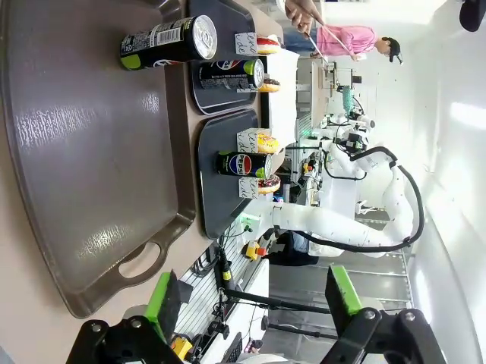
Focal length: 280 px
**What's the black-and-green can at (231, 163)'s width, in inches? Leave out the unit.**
1.9

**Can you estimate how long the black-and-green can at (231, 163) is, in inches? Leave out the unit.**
4.7

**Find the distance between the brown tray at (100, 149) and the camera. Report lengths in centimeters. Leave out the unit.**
29.8

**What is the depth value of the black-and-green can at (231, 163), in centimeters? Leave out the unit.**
56.9

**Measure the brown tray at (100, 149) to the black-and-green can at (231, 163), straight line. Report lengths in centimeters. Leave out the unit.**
30.9

